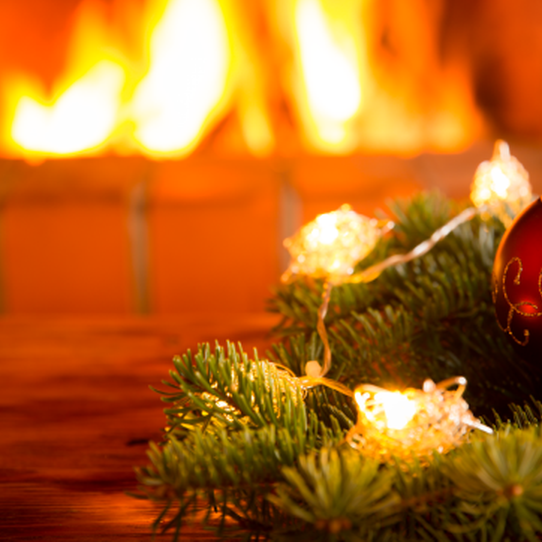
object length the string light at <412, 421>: 3.4 cm
